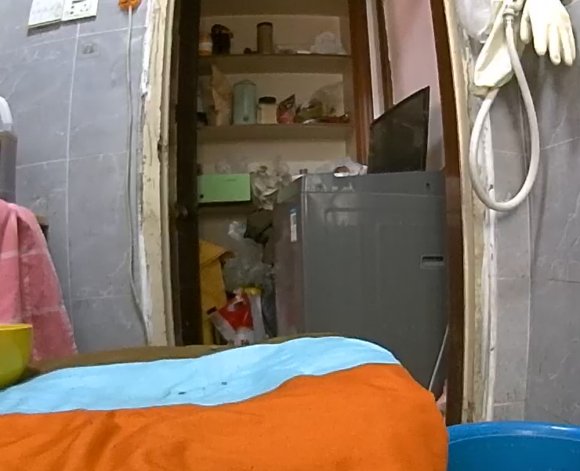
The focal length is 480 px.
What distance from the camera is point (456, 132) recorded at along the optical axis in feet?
3.616

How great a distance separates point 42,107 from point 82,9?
0.249 m

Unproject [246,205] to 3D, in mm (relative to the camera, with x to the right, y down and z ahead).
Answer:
(-190, -133, 2115)

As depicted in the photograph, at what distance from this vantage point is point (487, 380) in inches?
39.73

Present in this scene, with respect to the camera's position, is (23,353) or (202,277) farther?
(202,277)

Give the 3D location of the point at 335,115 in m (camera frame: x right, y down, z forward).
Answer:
(0.216, -0.609, 2.372)

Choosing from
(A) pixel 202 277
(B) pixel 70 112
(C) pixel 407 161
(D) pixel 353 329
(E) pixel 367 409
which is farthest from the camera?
(A) pixel 202 277

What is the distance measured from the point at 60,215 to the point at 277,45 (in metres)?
1.750

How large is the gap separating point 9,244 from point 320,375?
1.924ft

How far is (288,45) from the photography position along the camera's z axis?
2.365 metres

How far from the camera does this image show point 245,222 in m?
1.995

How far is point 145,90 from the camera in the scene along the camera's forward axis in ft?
3.200

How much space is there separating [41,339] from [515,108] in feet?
3.642

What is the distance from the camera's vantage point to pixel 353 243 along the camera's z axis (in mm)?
1377

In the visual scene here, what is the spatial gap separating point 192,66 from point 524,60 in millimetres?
1354

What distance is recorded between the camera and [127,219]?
95.2cm

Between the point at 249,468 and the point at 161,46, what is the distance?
3.175 feet

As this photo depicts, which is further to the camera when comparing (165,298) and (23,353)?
(165,298)

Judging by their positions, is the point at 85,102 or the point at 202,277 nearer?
the point at 85,102

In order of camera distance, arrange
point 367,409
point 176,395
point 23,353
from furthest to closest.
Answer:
point 23,353
point 176,395
point 367,409

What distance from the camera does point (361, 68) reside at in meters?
2.300

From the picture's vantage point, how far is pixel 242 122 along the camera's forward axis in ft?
7.512

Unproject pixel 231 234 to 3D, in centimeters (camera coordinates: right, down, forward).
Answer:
(-23.9, -0.7, 197.8)
